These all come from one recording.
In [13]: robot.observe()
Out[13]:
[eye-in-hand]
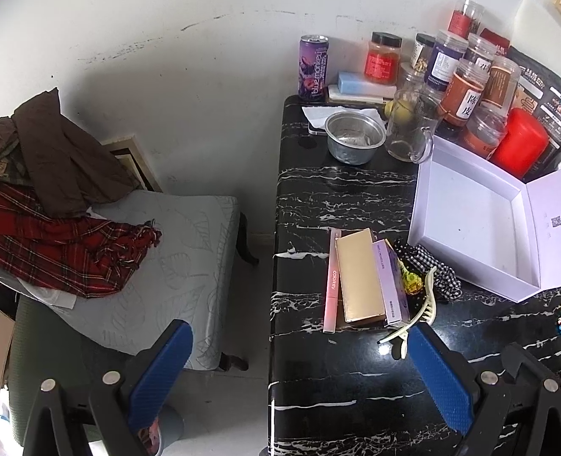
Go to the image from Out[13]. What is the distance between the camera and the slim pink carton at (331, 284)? 293 millimetres
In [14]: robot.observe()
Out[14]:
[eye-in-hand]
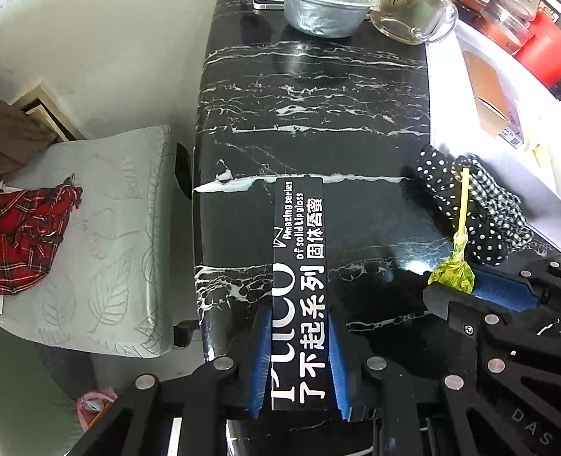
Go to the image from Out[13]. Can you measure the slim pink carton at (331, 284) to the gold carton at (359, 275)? 40 millimetres
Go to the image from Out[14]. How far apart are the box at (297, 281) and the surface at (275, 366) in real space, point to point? 40 millimetres
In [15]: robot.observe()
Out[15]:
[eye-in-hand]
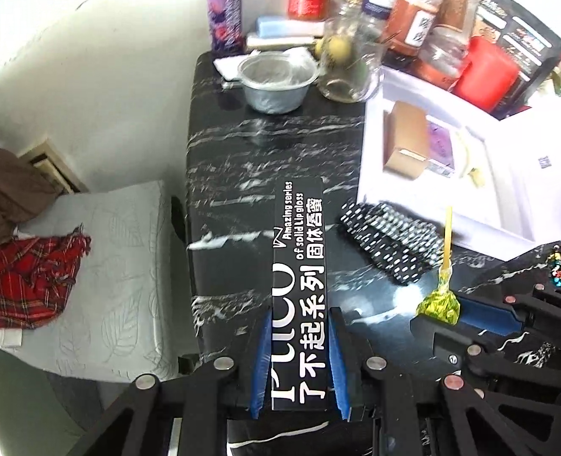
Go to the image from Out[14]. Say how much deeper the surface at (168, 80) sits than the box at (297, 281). 352 millimetres
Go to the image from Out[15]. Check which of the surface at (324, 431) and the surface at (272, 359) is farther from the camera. the surface at (324, 431)
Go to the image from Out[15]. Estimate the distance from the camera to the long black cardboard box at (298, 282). 116 millimetres
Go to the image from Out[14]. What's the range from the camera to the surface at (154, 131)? 501 millimetres
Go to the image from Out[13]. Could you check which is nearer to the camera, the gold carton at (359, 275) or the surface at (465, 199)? the gold carton at (359, 275)
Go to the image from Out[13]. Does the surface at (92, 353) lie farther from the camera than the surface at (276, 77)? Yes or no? yes
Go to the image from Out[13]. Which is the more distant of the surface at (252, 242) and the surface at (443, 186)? the surface at (252, 242)
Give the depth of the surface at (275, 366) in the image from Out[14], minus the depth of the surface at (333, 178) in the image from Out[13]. -294 millimetres
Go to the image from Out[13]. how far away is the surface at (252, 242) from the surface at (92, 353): 788 millimetres
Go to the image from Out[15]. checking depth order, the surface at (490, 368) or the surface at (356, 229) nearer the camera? the surface at (490, 368)
